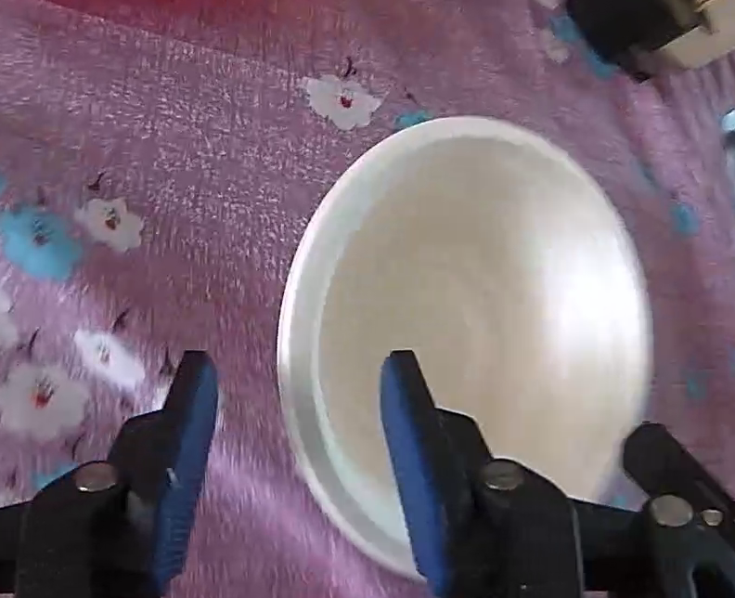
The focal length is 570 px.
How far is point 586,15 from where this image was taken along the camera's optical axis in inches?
10.12

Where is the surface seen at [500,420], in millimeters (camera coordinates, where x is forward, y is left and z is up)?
(202, -49, -45)

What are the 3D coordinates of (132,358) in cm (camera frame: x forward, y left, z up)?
(13.9, 6.0, -1.7)

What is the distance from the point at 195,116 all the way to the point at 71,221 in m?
0.051

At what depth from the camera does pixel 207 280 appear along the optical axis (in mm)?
157

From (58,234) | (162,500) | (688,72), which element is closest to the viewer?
(162,500)

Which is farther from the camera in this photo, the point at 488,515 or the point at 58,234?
the point at 58,234

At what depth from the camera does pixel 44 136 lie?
13.9 centimetres

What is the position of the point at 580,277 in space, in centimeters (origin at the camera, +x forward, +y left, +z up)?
(19.1, -7.5, 0.6)

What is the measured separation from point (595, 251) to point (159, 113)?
14.9cm

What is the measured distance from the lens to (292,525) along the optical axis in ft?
0.513

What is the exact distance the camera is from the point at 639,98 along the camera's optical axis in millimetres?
275

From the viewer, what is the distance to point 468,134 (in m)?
0.153

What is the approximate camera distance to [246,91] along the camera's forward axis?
170 millimetres

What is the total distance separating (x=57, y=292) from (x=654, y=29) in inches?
11.32

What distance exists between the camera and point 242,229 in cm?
16.5

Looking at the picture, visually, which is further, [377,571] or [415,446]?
[377,571]

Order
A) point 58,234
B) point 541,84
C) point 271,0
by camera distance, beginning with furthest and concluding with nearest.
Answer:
point 541,84 > point 271,0 > point 58,234

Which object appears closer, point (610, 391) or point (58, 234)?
point (58, 234)

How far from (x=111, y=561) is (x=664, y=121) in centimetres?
32.3

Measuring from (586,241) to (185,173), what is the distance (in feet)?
0.435

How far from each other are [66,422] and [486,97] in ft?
0.639

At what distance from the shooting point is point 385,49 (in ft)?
0.654
